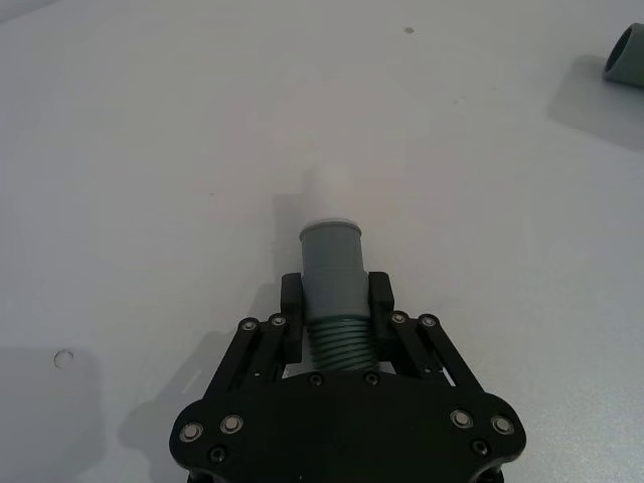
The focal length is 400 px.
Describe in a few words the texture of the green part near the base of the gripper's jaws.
Ridged, like screw threads or coils
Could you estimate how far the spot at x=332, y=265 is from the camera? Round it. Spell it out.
Fifteen centimetres.
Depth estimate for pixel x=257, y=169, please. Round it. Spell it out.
Nineteen centimetres.
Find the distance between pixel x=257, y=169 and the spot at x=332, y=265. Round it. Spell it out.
Seven centimetres.
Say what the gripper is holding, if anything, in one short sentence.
The gripper is holding a grey cylindrical piece with a ridged green section.
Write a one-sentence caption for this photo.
A black robotic gripper works above a plain pale surface, with a grey-green tubular object off to the upper right.
